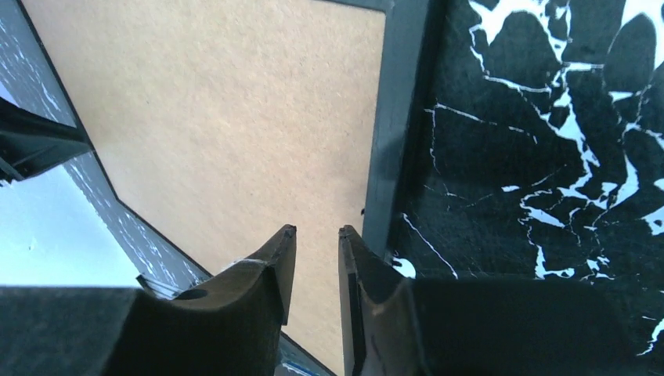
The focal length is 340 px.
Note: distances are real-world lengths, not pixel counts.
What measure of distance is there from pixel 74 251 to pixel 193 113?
68.1 cm

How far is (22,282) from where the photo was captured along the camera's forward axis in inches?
25.71

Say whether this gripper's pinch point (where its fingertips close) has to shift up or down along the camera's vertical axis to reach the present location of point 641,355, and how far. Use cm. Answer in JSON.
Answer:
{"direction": "down", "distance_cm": 4.8}

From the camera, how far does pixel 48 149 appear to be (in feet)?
1.305

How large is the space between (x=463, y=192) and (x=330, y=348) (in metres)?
0.209

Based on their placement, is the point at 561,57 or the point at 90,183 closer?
the point at 561,57

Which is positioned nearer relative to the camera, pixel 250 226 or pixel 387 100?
pixel 387 100

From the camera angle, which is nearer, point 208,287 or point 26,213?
point 208,287

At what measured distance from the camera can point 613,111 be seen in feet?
0.331

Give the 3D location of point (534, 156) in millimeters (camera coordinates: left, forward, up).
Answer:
(-73, 121, 13)

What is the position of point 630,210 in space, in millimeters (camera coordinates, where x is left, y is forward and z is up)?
(-99, 111, -6)

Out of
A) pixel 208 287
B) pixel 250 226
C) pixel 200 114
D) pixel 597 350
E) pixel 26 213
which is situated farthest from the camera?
pixel 26 213

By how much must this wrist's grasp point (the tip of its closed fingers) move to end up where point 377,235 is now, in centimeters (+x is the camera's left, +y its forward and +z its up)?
(-3.2, 3.2, -0.6)

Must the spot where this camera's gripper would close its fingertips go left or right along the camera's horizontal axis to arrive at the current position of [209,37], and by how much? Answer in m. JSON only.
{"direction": "left", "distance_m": 0.059}

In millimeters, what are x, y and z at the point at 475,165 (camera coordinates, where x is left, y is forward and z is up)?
(-58, 137, 10)

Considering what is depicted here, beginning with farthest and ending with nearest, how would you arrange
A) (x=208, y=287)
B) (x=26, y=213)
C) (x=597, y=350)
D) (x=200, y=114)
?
(x=26, y=213) → (x=200, y=114) → (x=208, y=287) → (x=597, y=350)

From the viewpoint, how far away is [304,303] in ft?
0.919

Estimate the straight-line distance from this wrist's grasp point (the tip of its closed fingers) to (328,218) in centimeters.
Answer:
5.0

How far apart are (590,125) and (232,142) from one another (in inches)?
7.38

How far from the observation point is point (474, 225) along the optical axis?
152mm

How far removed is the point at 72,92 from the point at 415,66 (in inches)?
16.28

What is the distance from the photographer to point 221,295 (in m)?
0.071

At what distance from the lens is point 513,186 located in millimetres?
132

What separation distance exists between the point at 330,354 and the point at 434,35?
0.274m

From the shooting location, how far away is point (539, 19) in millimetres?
101

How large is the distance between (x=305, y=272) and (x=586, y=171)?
0.185 m

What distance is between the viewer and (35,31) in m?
0.350
